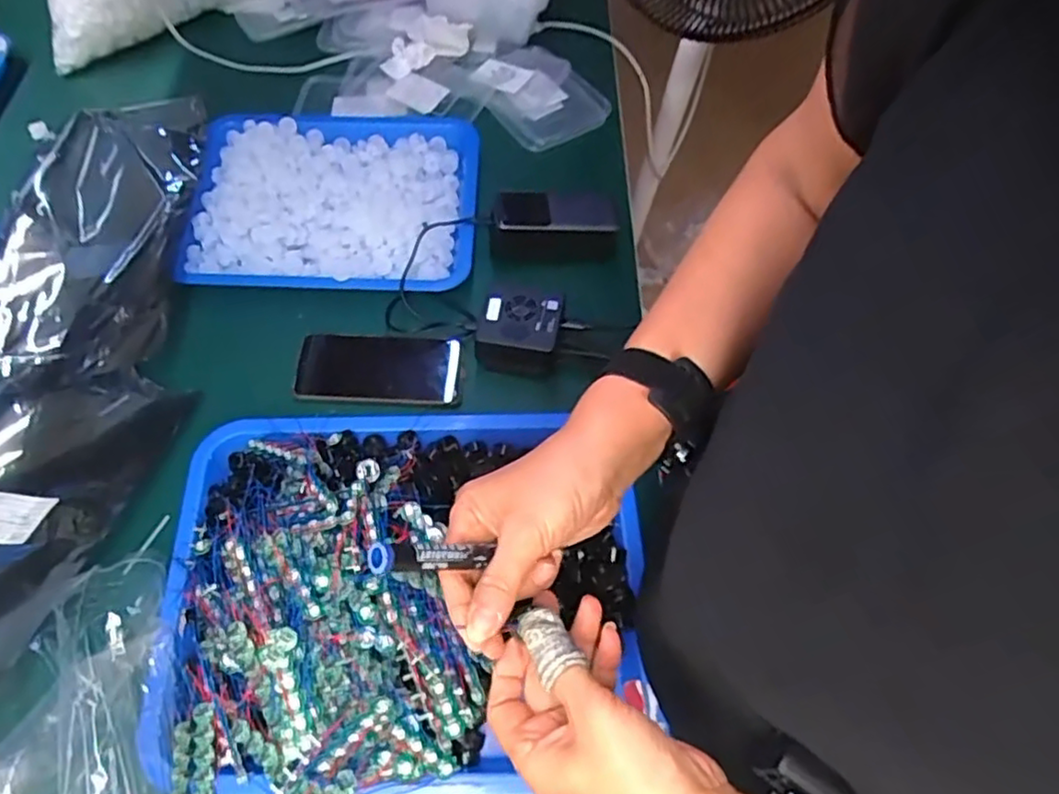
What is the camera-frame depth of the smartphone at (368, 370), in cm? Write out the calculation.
Edge pixels: (297, 365), (462, 372)
True size parallel to the image plane ~ 16.4 cm
Size in pixels = sqrt((462 - 297)**2 + (372 - 365)**2) = 165 px
Focal length ~ 660 px
Depth = focal length * true size / size in pixels = 660 * 16.4 / 165 = 65.6 cm
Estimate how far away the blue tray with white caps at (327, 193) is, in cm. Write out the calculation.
Edge pixels: (195, 199), (476, 205)
True size parallel to the image plane ~ 31.4 cm
Size in pixels = sqrt((476 - 195)**2 + (205 - 199)**2) = 281 px
Depth = focal length * true size / size in pixels = 660 * 31.4 / 281 = 73.8 cm
